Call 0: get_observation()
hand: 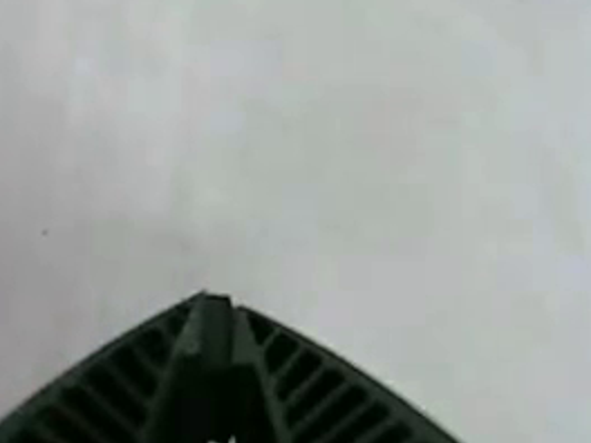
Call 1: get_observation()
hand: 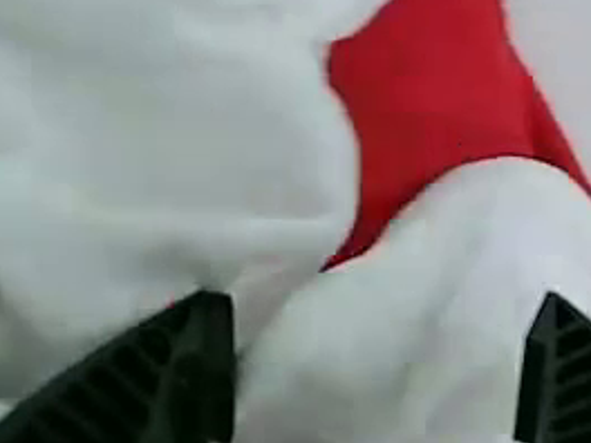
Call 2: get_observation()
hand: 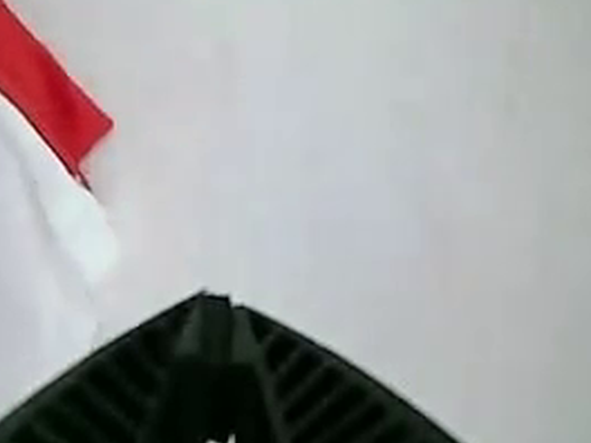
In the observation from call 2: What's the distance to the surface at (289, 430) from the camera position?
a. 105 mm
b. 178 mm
a. 105 mm
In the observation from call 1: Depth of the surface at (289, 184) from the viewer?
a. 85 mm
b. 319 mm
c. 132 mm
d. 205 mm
c. 132 mm
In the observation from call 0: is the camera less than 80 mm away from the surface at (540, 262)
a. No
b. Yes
a. No
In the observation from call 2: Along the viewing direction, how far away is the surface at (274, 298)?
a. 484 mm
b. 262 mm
b. 262 mm
